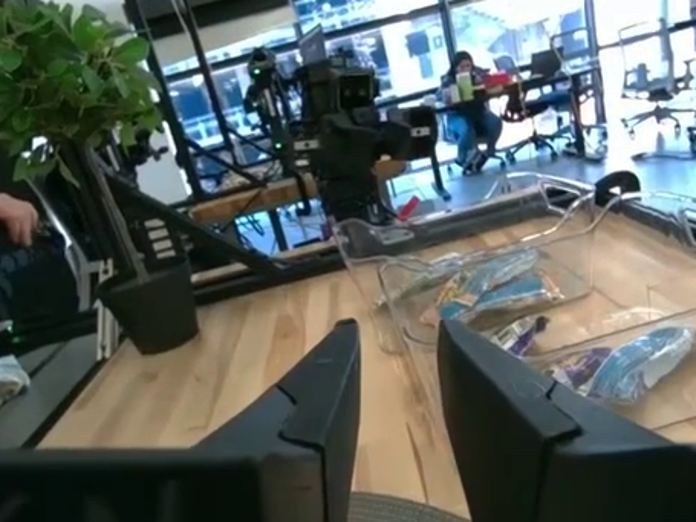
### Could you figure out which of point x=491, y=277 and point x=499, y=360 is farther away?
Point x=491, y=277

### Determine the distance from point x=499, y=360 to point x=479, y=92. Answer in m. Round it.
About 4.65 m

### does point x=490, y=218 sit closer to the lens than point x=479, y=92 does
Yes

